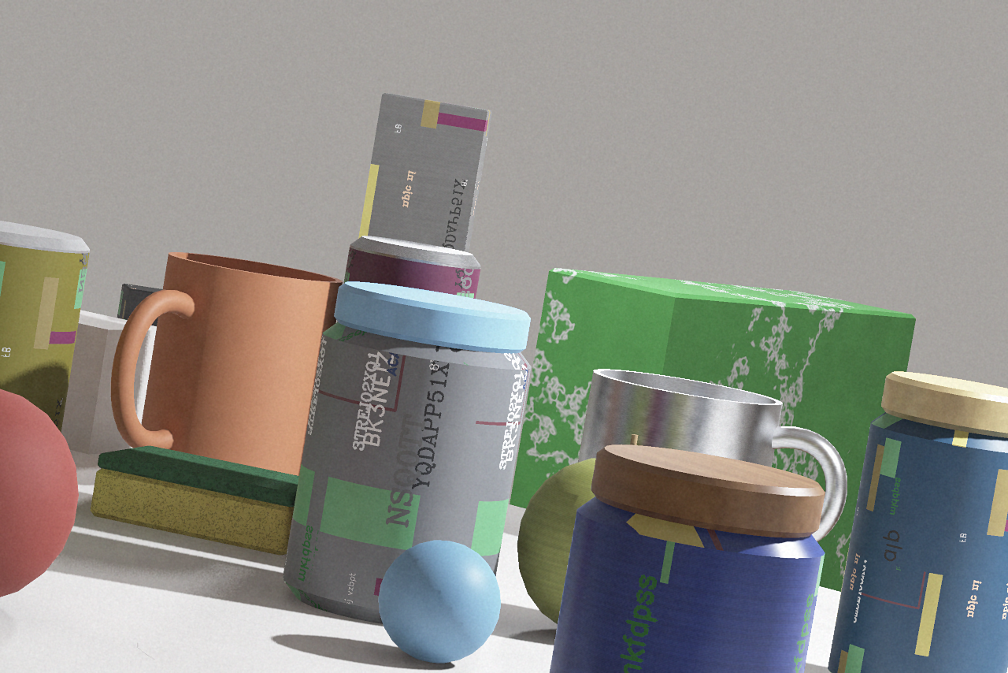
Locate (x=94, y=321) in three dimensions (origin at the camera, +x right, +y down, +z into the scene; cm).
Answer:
(-19.5, -0.7, 160.2)

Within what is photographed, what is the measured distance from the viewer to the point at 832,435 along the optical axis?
11.697 feet

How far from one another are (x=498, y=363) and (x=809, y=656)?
0.194 m

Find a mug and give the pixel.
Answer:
(226, 360)

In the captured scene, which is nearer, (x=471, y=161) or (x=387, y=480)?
(x=387, y=480)

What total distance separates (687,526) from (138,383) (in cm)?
66.2

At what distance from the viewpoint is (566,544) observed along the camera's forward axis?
49.36 inches

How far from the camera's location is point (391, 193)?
1.463m

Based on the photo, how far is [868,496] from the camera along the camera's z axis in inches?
49.26

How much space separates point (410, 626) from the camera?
3.793 feet

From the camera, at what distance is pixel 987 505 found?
4.040ft

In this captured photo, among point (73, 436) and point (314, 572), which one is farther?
point (73, 436)

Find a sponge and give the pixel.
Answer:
[196,497]

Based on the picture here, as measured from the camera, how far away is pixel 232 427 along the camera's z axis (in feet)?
4.777

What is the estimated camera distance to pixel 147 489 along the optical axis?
4.509ft

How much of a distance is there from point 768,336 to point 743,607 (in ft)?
8.074

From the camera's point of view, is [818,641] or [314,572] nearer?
[314,572]

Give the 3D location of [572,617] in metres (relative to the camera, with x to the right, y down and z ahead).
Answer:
(0.021, 0.084, 0.999)

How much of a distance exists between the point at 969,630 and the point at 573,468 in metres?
0.162
